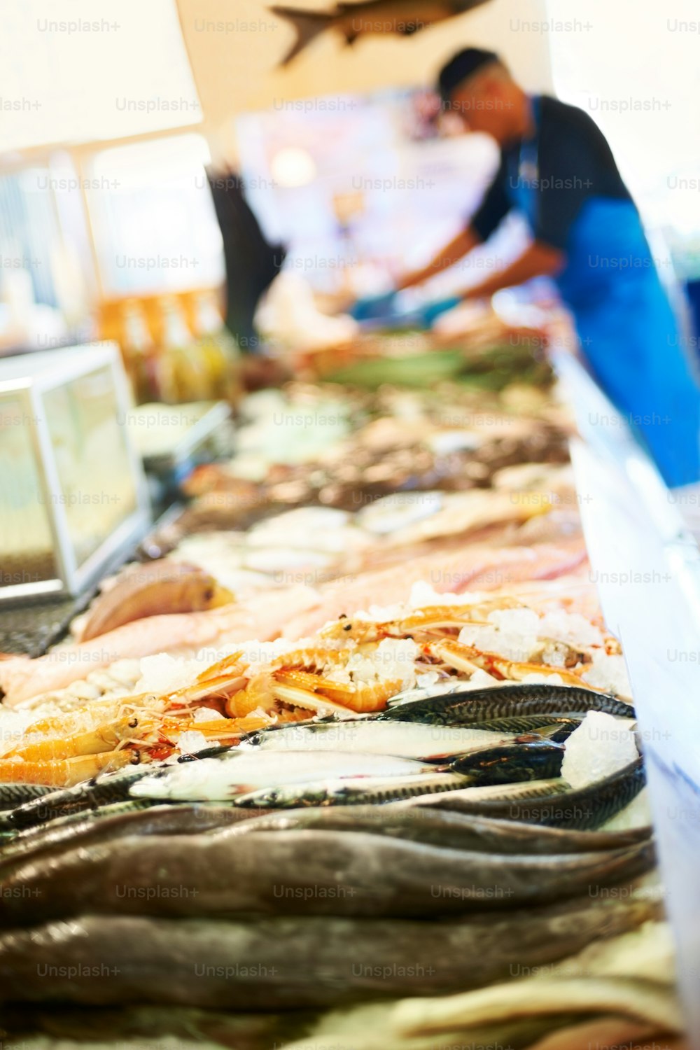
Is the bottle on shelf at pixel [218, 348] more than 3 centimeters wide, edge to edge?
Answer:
Yes
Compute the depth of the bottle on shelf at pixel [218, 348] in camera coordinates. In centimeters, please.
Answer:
In this image, the depth of the bottle on shelf at pixel [218, 348] is roughly 233.5 centimeters.
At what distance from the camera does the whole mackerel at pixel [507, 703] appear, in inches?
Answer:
Seen from the camera, the whole mackerel at pixel [507, 703] lies at a depth of 44.3 inches.
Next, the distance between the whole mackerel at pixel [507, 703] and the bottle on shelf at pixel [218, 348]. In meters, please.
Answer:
A straight line from the whole mackerel at pixel [507, 703] to the bottle on shelf at pixel [218, 348] would be 1.369 meters long.
